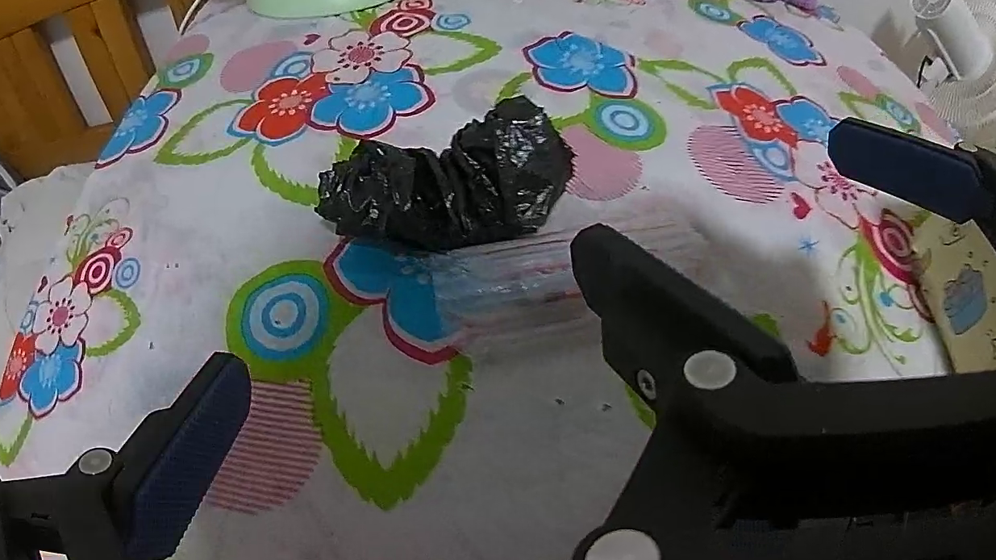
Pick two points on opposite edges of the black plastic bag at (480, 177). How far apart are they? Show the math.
Physical size: about 10.2 cm
Edge pixels: (332, 221), (571, 151)
Size in pixels = sqrt((571 - 332)^2 + (221 - 151)^2) = 249 px
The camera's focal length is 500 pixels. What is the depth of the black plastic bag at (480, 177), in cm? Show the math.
Depth = focal length * physical size / size in pixels = 500 * 10.2 / 249 = 20.5 cm
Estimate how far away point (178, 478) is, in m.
0.074
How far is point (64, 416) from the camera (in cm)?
15.2
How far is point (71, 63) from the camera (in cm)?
52.4
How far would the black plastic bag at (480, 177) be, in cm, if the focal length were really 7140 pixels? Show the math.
Depth = focal length * physical size / size in pixels = 7140 * 10.2 / 249 = 292.5 cm
